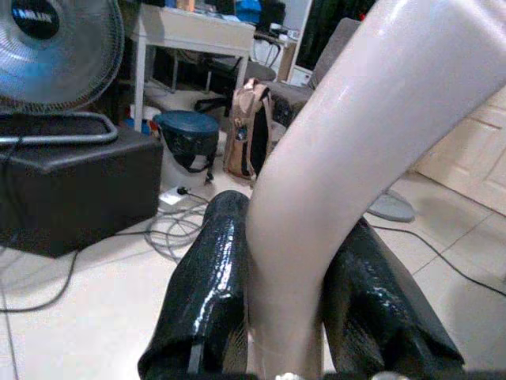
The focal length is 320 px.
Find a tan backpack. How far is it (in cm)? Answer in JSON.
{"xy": [248, 146], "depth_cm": 141.0}
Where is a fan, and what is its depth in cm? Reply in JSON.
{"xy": [62, 47], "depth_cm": 78.0}
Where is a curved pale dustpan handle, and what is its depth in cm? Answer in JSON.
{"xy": [324, 161], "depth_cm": 5.9}
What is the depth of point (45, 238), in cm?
85.0
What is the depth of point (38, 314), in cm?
74.6
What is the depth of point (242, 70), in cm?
141.4
